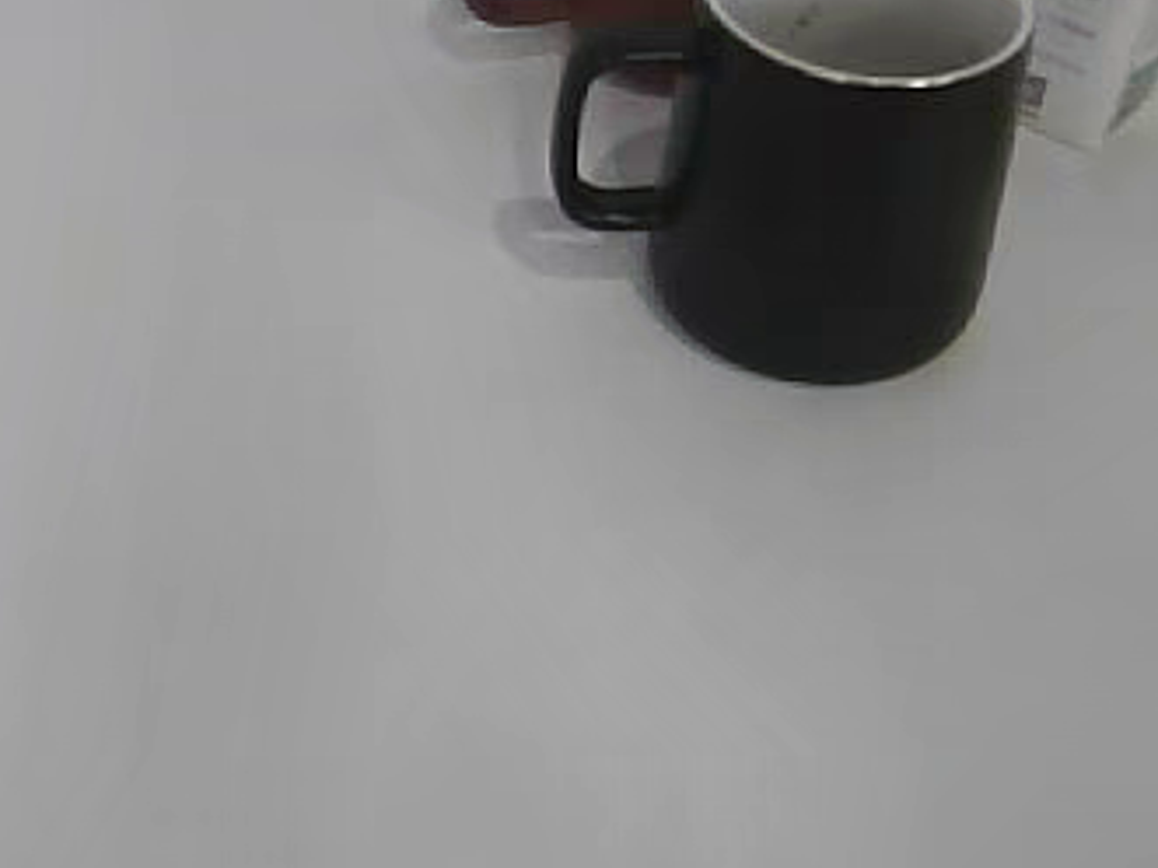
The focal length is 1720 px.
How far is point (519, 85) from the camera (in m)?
0.53
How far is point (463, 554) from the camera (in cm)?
39.5
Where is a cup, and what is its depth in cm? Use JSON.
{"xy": [820, 211], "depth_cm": 40.9}
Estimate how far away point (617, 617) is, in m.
0.39
